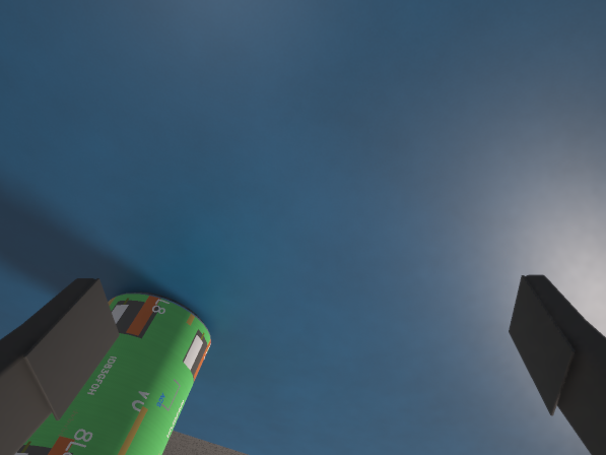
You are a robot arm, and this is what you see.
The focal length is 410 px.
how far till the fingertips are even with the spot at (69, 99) 10.2 cm
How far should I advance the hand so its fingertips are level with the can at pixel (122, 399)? 6.3 cm
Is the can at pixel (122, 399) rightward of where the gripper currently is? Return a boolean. false
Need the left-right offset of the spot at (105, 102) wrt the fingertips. 9.7 cm to the left
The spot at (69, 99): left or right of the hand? left
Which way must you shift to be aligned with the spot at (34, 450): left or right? left
